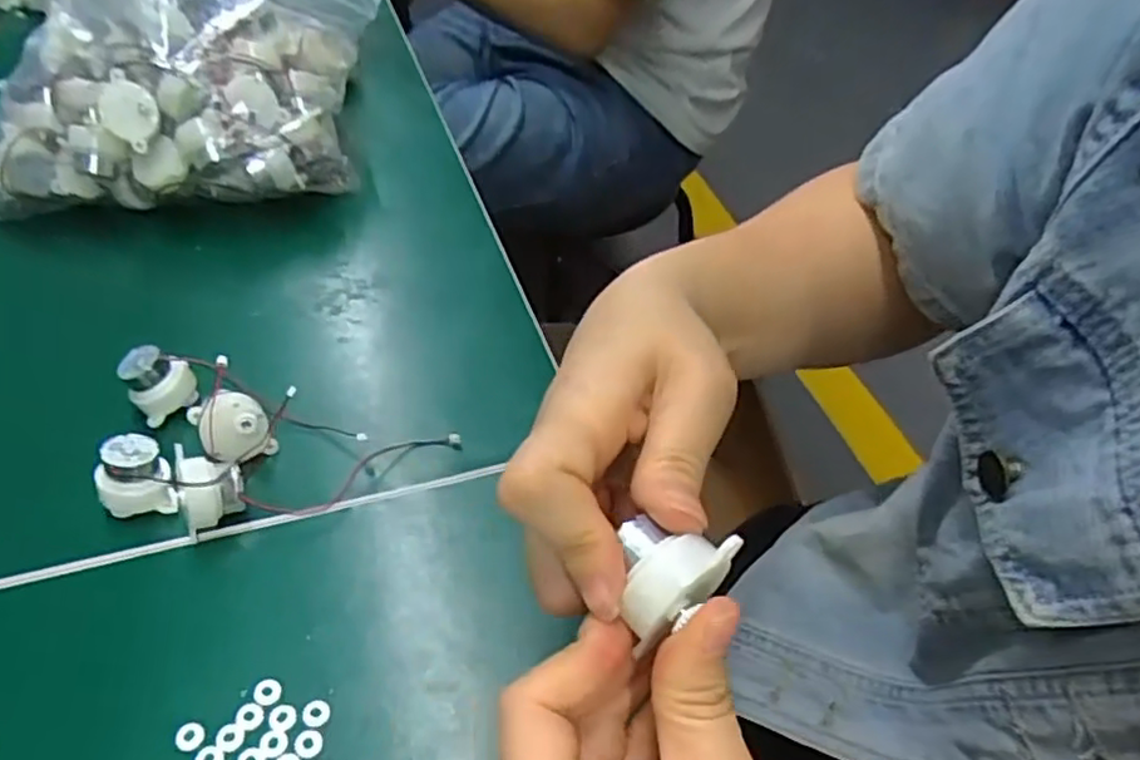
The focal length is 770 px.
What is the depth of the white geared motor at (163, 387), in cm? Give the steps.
Endpoints: (135, 347), (178, 411)
Real span ≈ 3.9 cm
Span in pixels = √((178 − 135)² + (411 − 347)²) = 77 px
Distance from the camera = focal length × real span ÷ span in pixels = 770 × 3.9 ÷ 77 = 39.0 cm
